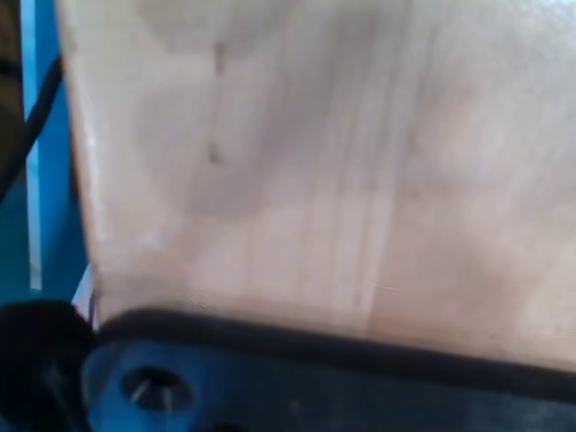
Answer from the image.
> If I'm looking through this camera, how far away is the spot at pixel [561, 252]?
It's about 11.5 cm away.
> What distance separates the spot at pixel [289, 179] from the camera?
Depth: 11.2 cm.
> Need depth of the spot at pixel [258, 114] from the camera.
The camera is 10.6 cm from the spot at pixel [258, 114].
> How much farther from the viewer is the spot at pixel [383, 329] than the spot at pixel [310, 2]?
That's about 3.3 cm.
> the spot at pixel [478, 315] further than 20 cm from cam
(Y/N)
N
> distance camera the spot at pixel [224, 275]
That's 12.5 cm.
